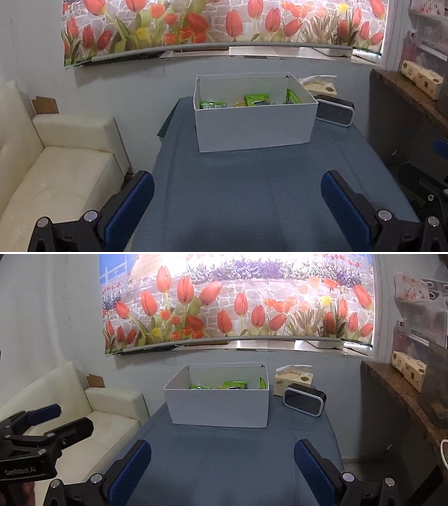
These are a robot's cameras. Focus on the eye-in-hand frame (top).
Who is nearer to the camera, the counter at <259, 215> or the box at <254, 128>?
The counter.
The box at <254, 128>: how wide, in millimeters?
Roughly 281 millimetres.
